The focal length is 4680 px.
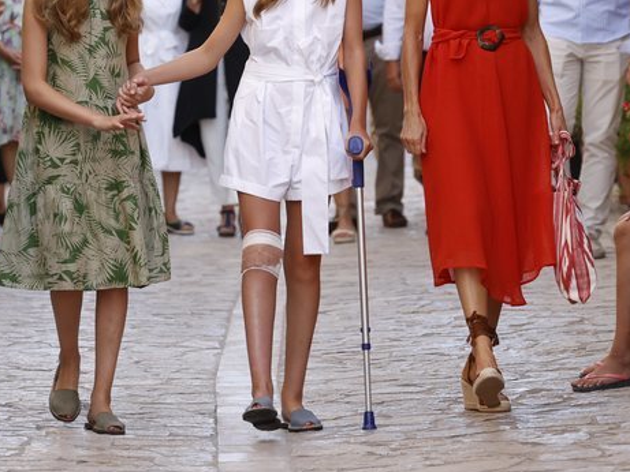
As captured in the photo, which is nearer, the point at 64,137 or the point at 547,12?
the point at 64,137

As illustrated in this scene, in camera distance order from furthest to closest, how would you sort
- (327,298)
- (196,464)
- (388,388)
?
(327,298), (388,388), (196,464)

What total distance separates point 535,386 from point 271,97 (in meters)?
2.05

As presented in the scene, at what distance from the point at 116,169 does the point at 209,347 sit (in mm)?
4003

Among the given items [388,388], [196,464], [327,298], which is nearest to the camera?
[196,464]

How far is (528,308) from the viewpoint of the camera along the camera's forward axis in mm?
21155

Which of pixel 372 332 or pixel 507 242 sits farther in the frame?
pixel 372 332

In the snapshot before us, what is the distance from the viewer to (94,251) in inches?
608

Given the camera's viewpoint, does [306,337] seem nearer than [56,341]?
Yes

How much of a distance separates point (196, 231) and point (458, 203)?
1341 cm

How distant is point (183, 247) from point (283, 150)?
12015 millimetres

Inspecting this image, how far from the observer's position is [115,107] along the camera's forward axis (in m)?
15.6

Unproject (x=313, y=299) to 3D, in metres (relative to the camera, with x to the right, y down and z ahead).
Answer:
(0.00, 0.21, 15.40)

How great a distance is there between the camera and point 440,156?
16.1 metres

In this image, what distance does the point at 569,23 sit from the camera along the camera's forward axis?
24.0 meters

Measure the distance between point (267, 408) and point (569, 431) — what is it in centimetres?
97

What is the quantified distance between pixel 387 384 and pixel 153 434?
2.15 metres

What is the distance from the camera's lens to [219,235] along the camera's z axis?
93.7ft

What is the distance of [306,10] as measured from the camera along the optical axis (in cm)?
1536

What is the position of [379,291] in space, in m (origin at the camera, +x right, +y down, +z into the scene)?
(0.31, 0.27, 22.62)

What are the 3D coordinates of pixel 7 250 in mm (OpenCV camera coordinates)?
(-1028, 48, 15640)

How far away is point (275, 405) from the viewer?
1603 centimetres

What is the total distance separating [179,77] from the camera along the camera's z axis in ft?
50.1
